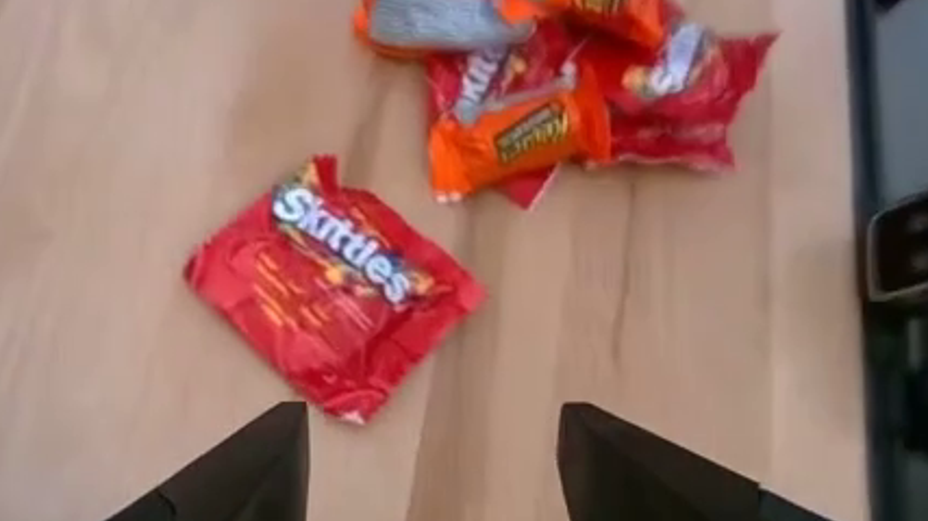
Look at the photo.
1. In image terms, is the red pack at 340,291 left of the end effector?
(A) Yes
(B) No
(A)
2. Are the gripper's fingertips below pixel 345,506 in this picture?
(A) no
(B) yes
(A)
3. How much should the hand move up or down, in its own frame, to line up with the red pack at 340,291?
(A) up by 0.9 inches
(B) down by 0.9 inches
(B)
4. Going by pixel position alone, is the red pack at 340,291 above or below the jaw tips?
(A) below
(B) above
(B)
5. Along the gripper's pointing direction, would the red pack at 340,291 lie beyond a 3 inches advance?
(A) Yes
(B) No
(A)
